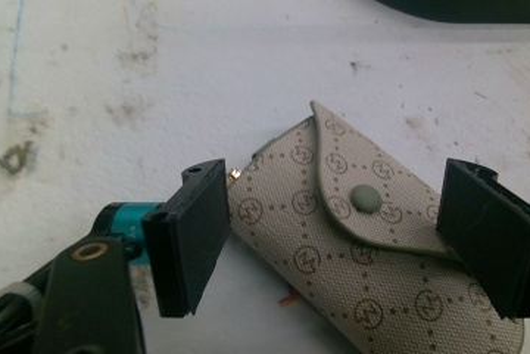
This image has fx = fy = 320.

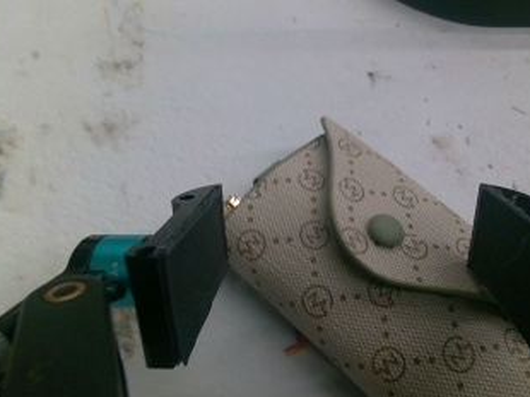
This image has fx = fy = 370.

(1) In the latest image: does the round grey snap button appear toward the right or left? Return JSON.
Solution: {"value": "right"}
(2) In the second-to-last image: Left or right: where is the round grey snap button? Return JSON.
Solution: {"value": "right"}
